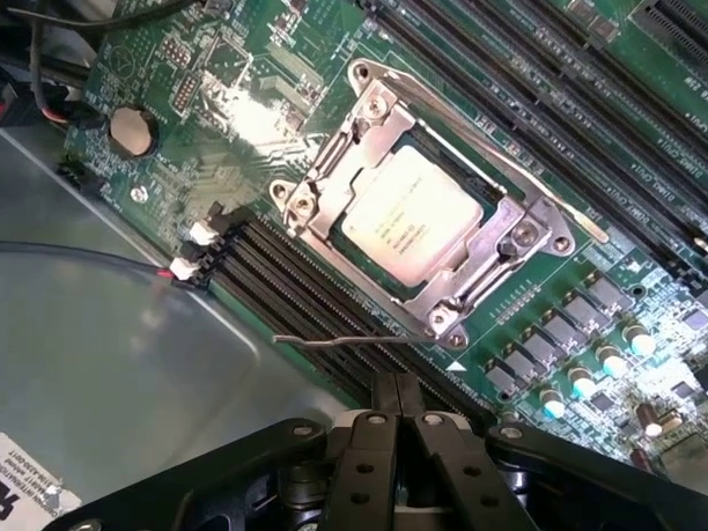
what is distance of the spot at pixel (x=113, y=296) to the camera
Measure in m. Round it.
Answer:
Around 0.18 m.
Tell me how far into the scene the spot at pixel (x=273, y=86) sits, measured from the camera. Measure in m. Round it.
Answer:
Around 0.18 m.
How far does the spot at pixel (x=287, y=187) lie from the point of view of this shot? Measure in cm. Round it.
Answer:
Around 19 cm.
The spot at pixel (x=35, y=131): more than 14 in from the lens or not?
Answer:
Nope.
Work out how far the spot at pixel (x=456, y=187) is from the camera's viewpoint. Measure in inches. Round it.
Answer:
Around 6 in.
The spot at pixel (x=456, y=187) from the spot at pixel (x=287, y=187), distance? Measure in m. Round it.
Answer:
Around 0.07 m.
